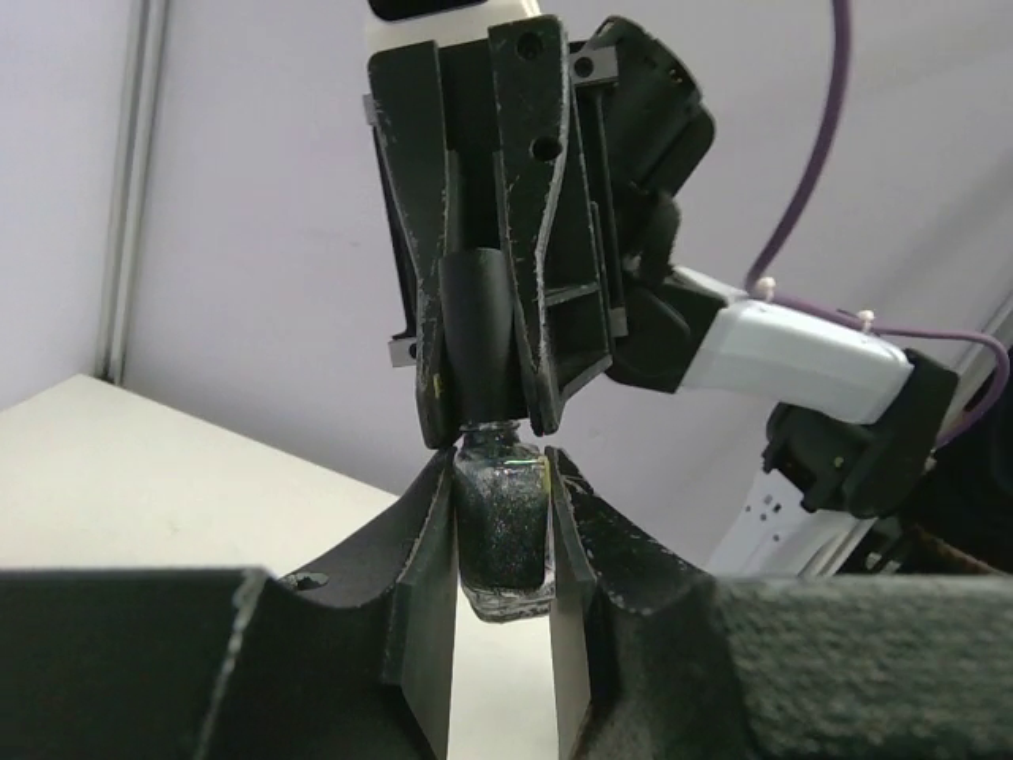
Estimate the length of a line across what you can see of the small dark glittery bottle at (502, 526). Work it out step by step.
Real size ≈ 4.0 cm
Edges: (497, 424), (507, 621)
Apparent size = √((507 − 497)² + (621 − 424)²) = 197 px
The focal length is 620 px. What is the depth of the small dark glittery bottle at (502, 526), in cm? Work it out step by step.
Depth = focal length × real size / apparent size = 620 × 4.0 / 197 = 12.6 cm
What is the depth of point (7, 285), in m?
0.646
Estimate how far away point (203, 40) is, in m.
0.690
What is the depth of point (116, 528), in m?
0.625
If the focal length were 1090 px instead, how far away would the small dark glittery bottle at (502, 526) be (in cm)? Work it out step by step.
Depth = focal length × real size / apparent size = 1090 × 4.0 / 197 = 22.1 cm
